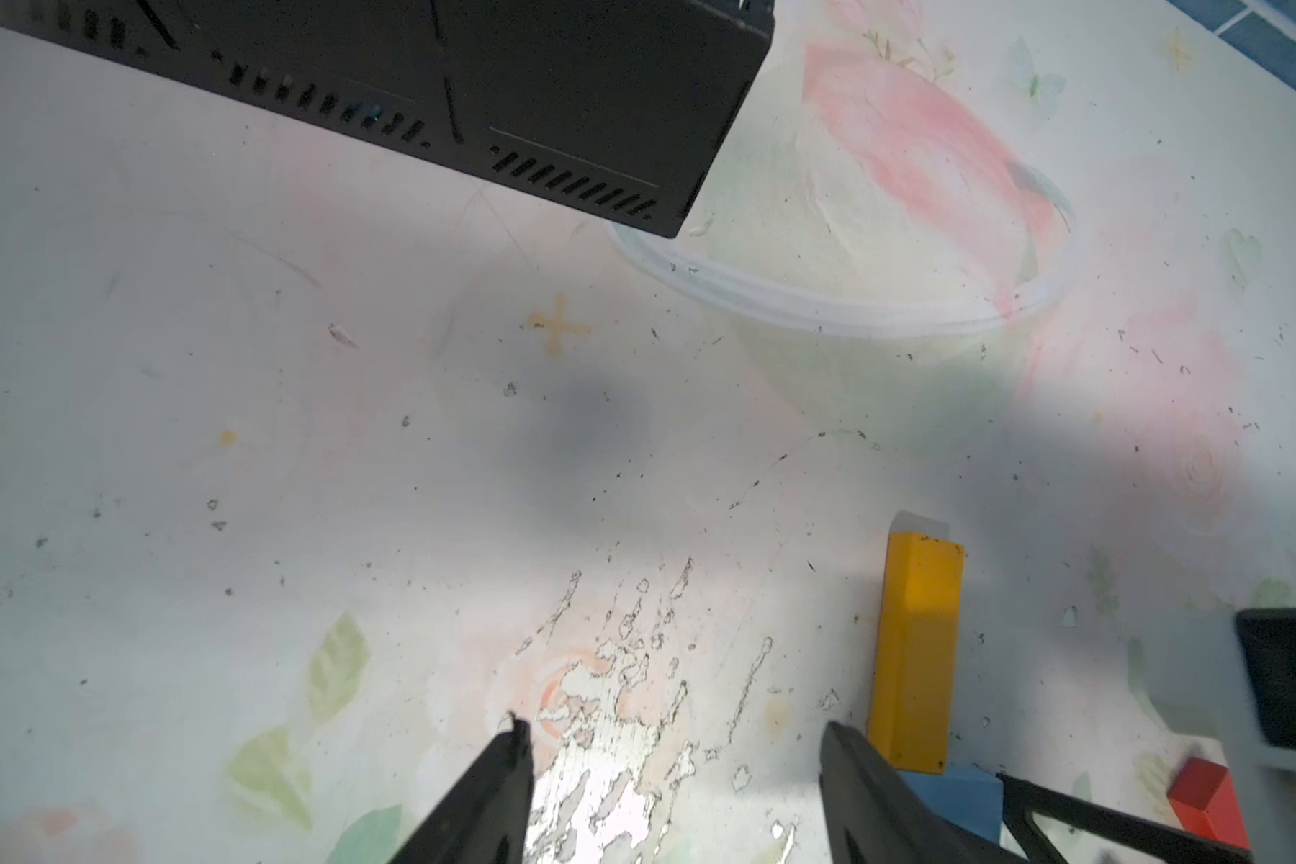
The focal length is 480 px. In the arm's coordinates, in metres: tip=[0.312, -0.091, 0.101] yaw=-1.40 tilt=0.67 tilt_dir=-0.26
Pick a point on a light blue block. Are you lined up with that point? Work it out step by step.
Light blue block: pixel (962, 793)
Where the gripper would land if it went straight down: (604, 627)
Gap right in the image: about 0.146 m
Gap up in the image: about -0.069 m
Image right, in the arm's axes = (cos(yaw), sin(yaw)) = (cos(-1.40), sin(-1.40)) = (0.170, -0.985)
Image up, in the arm's axes = (-sin(yaw), cos(yaw)) = (0.985, 0.170)
Move = gap right * image right + gap up * image up = 0.146 * (0.170, -0.985) + (-0.069) * (0.985, 0.170) = (-0.043, -0.156) m
Goal = tip + move = (0.312, -0.091) + (-0.043, -0.156) = (0.269, -0.247) m
Distance to move = sqrt((-0.043)^2 + (-0.156)^2) = 0.162 m
Lined up (within 0.02 m)? 0.162 >= 0.02, so no
